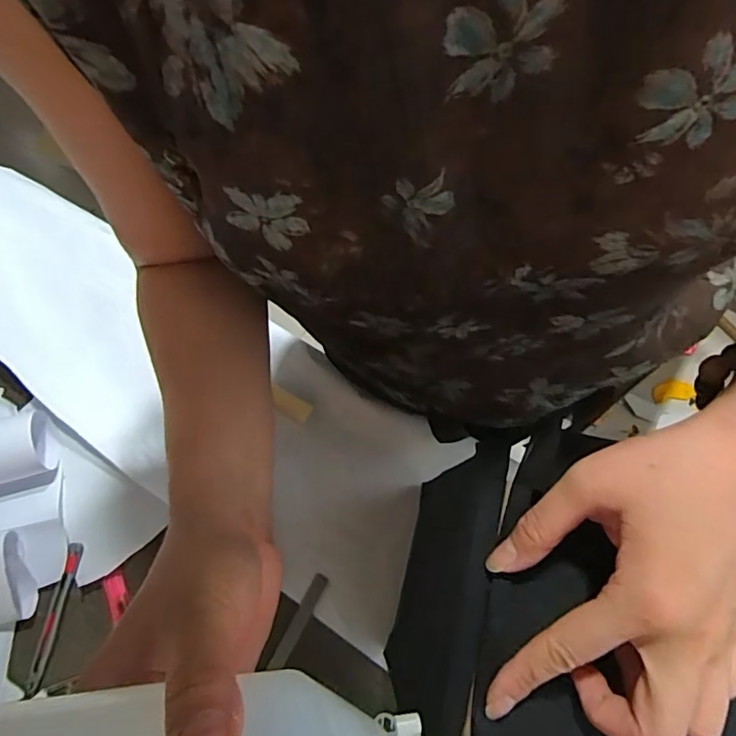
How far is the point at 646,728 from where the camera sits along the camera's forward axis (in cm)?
21.0

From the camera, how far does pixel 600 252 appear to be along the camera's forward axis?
0.20 meters

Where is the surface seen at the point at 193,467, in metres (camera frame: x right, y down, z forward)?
(-0.089, 0.050, 0.266)

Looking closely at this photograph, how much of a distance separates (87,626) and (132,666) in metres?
0.46

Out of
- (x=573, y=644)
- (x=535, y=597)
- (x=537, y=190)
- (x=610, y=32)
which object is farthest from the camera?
(x=535, y=597)

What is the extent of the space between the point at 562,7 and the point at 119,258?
848mm

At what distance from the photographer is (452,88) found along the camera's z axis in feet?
0.55

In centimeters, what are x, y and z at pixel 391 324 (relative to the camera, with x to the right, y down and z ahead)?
(1.3, -2.3, 27.4)

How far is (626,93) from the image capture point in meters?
0.16

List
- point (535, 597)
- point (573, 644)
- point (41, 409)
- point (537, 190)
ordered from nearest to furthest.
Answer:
1. point (537, 190)
2. point (573, 644)
3. point (535, 597)
4. point (41, 409)

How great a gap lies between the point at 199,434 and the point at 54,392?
17.33 inches

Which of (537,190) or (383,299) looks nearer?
(537,190)

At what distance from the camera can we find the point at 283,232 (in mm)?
224

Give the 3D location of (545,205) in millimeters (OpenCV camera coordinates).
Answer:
(66, -60, 194)

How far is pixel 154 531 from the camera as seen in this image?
58.0cm

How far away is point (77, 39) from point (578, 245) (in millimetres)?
200

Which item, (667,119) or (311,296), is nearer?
(667,119)

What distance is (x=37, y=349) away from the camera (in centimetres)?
64.8

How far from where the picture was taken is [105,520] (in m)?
0.58

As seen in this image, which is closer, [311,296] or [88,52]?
[88,52]

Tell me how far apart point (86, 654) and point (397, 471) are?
0.38 m

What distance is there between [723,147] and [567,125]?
0.05 m

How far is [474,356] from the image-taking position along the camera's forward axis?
318 millimetres
